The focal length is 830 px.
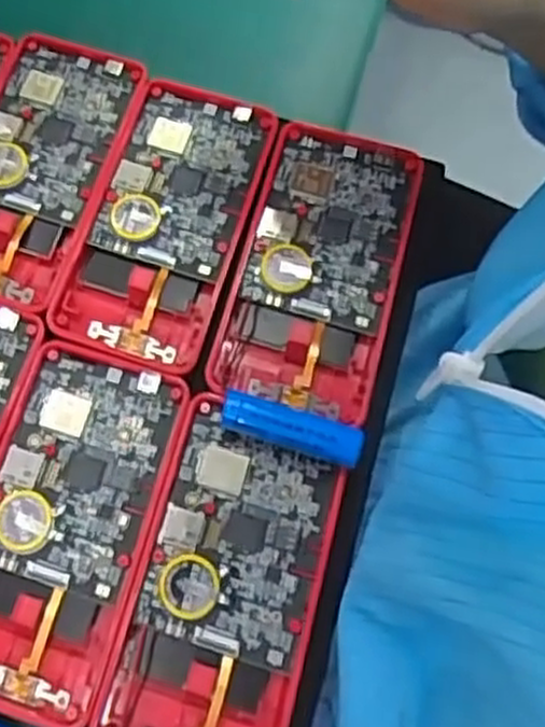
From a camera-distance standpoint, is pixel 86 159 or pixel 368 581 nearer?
pixel 368 581

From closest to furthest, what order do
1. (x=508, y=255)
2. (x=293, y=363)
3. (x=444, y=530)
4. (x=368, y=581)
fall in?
(x=444, y=530) → (x=368, y=581) → (x=508, y=255) → (x=293, y=363)

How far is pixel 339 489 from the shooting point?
310mm

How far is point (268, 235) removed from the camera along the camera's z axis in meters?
0.338

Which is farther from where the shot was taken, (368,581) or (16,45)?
(16,45)

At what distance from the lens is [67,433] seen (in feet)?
1.031

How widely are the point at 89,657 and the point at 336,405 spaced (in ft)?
0.408

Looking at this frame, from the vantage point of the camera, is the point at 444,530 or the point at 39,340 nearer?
the point at 444,530

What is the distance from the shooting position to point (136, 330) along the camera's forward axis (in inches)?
12.81

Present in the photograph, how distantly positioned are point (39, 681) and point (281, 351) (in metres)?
0.145

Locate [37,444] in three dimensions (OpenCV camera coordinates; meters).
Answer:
(-0.088, 0.030, 0.312)

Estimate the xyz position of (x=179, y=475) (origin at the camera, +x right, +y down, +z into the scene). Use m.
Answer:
(-0.035, 0.040, 0.313)

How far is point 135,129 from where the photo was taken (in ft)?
1.137

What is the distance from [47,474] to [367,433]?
0.118m

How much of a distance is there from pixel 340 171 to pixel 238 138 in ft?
0.151

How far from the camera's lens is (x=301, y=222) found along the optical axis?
341mm

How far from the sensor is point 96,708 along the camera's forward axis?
0.292m

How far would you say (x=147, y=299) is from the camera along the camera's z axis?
0.328m

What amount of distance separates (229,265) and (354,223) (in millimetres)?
55

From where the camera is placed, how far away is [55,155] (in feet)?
1.113

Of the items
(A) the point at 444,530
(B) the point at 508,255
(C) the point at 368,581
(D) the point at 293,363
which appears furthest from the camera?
(D) the point at 293,363

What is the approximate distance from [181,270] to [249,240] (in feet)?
0.100

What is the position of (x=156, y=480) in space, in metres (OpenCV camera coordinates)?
(-0.043, 0.042, 0.312)
